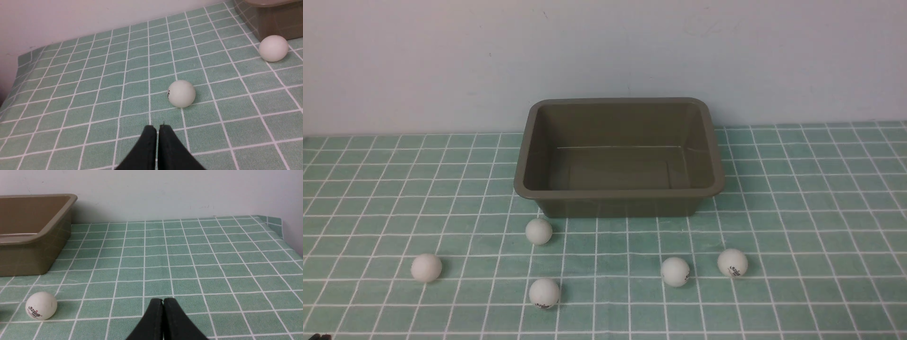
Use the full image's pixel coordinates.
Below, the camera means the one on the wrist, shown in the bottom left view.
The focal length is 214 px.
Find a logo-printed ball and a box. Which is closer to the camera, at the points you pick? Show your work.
Logo-printed ball: pixel (41, 305), depth: about 29.5 cm
Box: pixel (35, 238), depth: about 33.3 cm
Depths: 29.5 < 33.3
Closer to the camera: logo-printed ball
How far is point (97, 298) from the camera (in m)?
0.348
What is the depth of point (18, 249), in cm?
34.7
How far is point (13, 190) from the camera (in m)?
0.525
